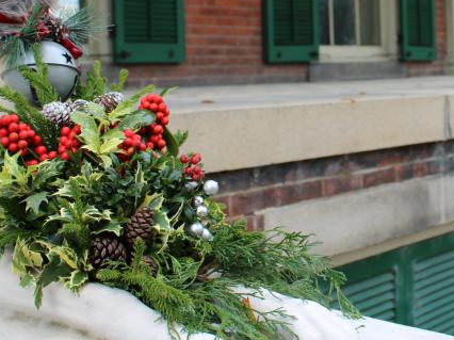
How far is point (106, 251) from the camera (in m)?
1.693
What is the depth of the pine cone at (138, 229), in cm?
170.5
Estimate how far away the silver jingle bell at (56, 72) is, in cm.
195.7
